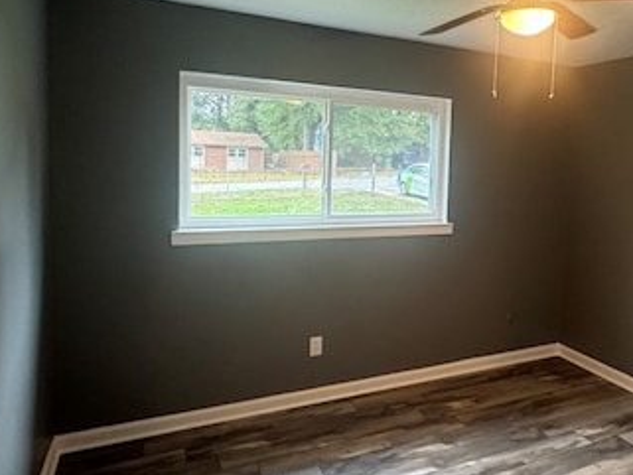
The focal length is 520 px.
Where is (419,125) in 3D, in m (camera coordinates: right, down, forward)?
(0.71, -0.76, 3.40)

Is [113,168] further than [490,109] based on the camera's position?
No

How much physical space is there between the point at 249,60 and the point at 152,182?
83 centimetres

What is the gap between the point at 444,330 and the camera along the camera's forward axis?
3552 millimetres

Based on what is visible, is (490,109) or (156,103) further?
(490,109)

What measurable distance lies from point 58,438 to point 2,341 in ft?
4.09

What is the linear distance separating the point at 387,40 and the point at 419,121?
1.88 ft

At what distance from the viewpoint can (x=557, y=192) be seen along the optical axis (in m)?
3.69

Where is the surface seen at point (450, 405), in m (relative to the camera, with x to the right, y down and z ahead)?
(0.85, 1.03, 3.20)

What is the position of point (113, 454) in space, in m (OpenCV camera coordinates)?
(-0.95, 1.06, 2.91)

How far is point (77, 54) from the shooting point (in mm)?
2715

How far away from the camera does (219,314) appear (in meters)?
3.08

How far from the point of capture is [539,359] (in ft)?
12.5

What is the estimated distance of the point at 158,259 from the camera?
116 inches

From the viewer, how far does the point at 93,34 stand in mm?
2716

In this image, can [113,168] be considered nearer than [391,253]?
Yes

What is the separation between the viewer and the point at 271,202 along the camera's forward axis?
124 inches

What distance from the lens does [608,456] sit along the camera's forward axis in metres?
2.56

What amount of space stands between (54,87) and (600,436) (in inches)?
131

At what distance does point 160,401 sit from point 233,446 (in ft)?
1.56

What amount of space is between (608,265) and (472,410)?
1411 mm
